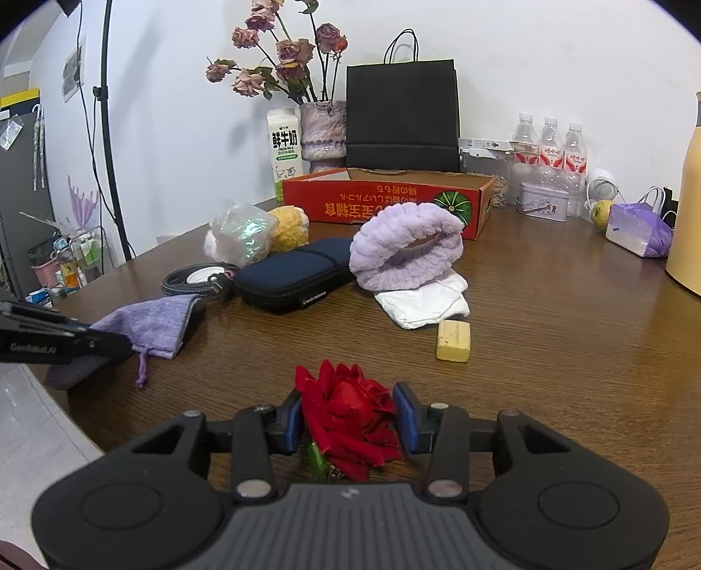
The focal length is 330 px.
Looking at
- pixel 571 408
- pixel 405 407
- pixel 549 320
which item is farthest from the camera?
pixel 549 320

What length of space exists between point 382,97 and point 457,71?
0.212 metres

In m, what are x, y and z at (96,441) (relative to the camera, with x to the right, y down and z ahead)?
(-0.156, 0.077, 0.142)

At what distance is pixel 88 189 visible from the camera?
1.326 m

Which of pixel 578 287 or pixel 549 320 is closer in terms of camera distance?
pixel 549 320

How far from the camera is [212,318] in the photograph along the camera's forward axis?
261mm

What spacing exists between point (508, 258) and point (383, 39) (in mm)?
677

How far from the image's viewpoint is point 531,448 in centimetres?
7.4

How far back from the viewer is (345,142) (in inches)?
26.62

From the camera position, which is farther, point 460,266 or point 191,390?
point 460,266

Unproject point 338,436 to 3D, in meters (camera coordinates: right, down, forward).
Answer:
(-0.005, 0.041, 0.106)

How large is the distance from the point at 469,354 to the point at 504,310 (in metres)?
0.086

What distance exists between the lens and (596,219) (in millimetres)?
486

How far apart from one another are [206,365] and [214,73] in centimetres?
79.3

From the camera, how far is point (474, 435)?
8.7cm

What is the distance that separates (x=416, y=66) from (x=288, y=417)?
28.29 inches

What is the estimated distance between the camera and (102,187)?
126.7 centimetres

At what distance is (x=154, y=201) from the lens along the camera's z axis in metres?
1.155

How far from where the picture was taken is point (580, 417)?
146mm

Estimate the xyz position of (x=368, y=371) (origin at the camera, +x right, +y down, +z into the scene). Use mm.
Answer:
(10, 34, 197)

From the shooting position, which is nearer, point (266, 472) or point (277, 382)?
point (266, 472)

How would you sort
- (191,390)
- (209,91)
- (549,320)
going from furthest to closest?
(209,91) > (549,320) > (191,390)

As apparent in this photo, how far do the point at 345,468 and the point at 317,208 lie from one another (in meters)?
0.462
